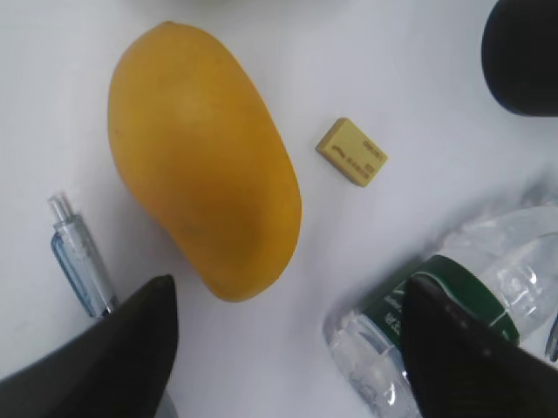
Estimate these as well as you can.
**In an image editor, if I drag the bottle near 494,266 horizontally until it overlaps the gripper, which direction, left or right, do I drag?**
left

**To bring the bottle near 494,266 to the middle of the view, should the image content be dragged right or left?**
left

